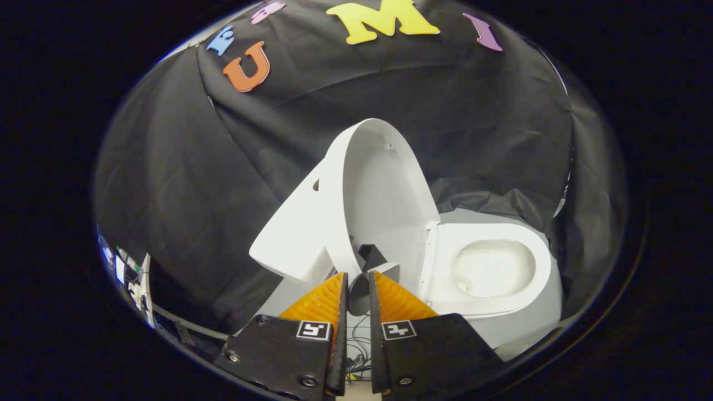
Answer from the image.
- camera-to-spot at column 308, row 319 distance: 0.075 meters
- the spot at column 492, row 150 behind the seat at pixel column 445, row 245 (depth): 0.246 meters
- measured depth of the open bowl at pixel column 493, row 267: 0.395 meters
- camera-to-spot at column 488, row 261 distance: 0.413 meters
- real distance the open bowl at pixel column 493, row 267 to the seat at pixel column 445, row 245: 0.192 meters
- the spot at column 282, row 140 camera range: 0.779 meters
